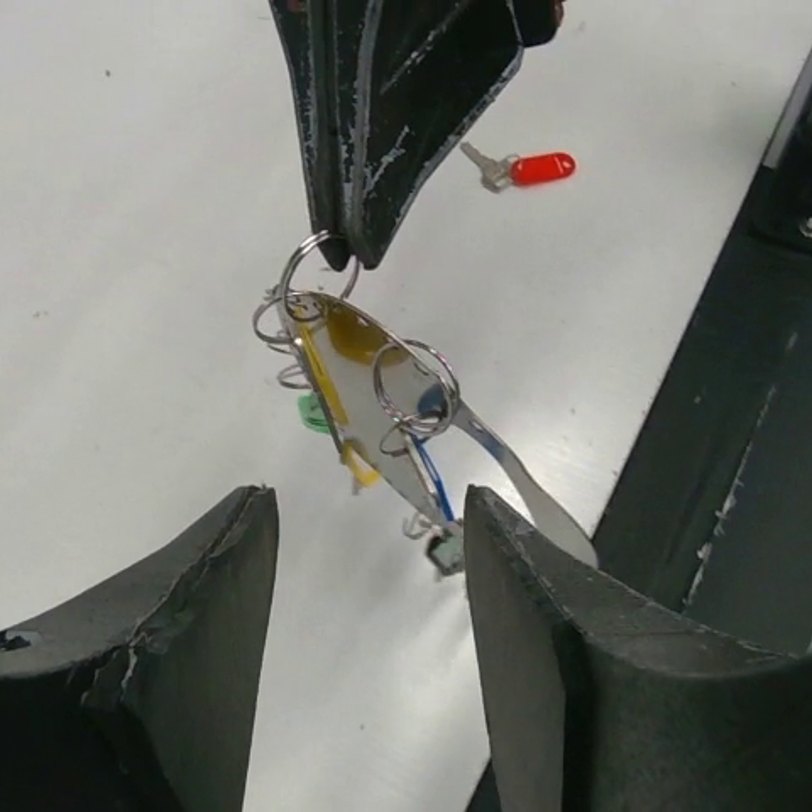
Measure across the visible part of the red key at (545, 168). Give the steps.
Actual size: about 4.5 cm
Opposite edges: (512, 173), (574, 164)
Size in the image = sqrt((574 - 512)^2 + (173 - 164)^2) = 63 px
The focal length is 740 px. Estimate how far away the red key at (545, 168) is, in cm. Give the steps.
Distance from the camera = focal length * actual size / size in the image = 740 * 4.5 / 63 = 52.9 cm
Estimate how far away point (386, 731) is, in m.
0.403
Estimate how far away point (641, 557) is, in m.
0.426
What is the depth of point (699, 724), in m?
0.047
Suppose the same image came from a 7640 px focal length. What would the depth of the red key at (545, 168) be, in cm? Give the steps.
Distance from the camera = focal length * actual size / size in the image = 7640 * 4.5 / 63 = 545.7 cm
